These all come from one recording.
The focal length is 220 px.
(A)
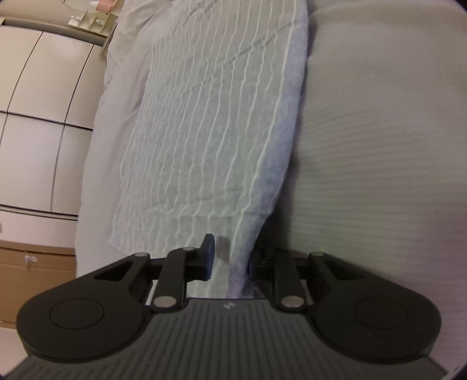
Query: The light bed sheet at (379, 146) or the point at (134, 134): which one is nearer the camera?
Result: light bed sheet at (379, 146)
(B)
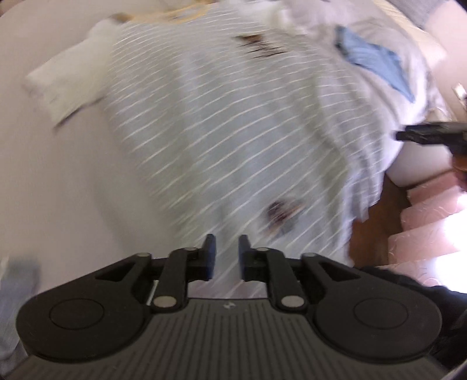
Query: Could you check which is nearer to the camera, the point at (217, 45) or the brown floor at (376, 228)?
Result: point at (217, 45)
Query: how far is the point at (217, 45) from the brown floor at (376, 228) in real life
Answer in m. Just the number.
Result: 1.094
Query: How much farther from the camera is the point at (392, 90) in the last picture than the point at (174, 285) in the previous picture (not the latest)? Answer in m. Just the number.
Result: 0.383
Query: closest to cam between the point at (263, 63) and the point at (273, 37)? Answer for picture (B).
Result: point at (263, 63)
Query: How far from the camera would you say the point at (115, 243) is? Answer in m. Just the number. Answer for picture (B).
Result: 0.201
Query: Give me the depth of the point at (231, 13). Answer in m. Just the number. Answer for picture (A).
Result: 0.176
